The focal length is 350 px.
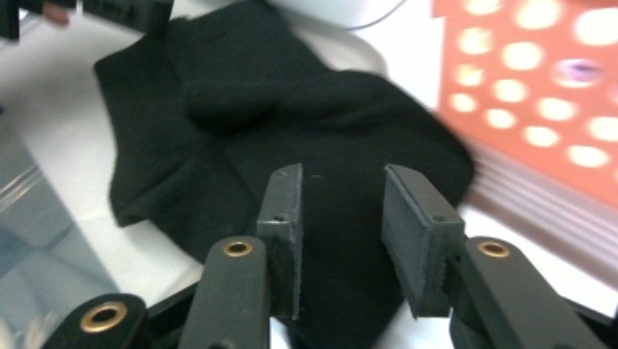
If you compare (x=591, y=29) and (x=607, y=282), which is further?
(x=607, y=282)

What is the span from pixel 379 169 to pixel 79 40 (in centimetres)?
26.9

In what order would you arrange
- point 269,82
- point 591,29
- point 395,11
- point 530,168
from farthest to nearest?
point 395,11 > point 269,82 > point 530,168 > point 591,29

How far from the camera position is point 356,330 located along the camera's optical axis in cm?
9.4

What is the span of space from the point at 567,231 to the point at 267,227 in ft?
0.38

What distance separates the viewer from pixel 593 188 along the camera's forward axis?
0.398 feet

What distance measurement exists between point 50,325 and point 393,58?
0.675 feet

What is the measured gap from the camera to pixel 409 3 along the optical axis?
0.681 ft

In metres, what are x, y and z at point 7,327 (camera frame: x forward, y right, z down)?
(0.152, -0.131, 0.067)

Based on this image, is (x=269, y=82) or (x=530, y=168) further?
(x=269, y=82)

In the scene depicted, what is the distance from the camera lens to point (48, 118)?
8.83 inches

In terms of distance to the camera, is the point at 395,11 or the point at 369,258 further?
the point at 395,11

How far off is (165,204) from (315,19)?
0.468 feet

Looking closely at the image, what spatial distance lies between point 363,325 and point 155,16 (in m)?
0.18

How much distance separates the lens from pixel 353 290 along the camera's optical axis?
3.90 inches

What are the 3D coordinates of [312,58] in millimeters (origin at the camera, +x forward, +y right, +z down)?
(188, 2, -64)

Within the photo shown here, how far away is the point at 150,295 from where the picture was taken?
14.5 centimetres

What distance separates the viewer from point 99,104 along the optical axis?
221 mm

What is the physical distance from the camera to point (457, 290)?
6.8 cm

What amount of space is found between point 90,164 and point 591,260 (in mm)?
236

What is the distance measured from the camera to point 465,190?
0.431 feet

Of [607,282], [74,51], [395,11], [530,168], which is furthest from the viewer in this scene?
[74,51]

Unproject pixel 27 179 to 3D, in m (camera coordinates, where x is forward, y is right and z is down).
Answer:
(0.198, -0.161, 0.003)
